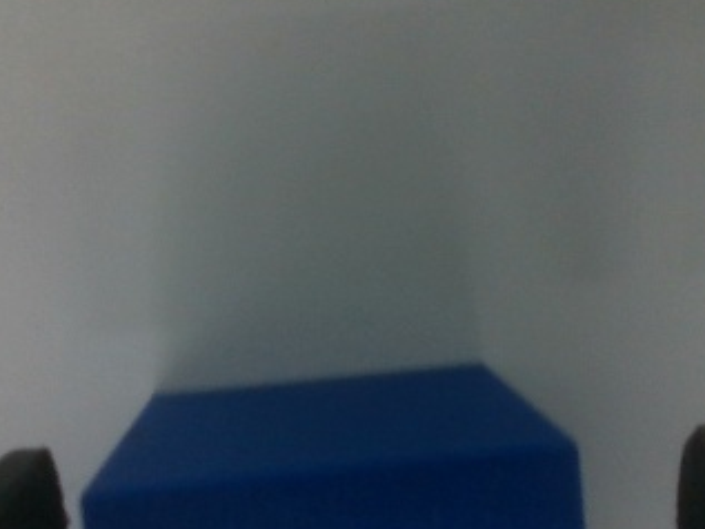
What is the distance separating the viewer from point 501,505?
10.5 centimetres

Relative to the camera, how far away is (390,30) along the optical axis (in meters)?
0.155

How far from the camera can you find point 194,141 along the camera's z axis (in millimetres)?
153

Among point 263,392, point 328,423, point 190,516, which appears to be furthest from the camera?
point 263,392

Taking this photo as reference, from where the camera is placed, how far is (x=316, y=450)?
11.3 centimetres

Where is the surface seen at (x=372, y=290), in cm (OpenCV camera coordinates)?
(0.3, 0.4, 15.4)

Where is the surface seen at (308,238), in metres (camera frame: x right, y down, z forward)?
(-0.007, -0.004, 0.154)

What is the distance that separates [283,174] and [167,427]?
44 millimetres

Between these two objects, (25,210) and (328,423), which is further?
(25,210)

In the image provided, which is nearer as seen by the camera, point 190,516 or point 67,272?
point 190,516

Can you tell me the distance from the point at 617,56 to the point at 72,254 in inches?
3.50

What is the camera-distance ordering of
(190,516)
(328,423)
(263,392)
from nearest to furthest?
(190,516)
(328,423)
(263,392)

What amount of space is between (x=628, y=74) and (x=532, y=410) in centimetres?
5.5

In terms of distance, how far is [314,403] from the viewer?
13.9 cm

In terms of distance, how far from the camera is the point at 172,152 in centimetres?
15.3

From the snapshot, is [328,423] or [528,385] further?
[528,385]

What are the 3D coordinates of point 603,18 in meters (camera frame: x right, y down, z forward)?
(0.039, -0.038, 0.156)

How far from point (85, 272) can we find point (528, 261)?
0.222ft

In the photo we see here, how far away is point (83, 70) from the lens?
0.500 feet

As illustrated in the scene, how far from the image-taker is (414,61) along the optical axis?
0.155 meters

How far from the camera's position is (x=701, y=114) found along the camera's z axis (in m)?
0.157

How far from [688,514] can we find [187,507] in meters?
0.057
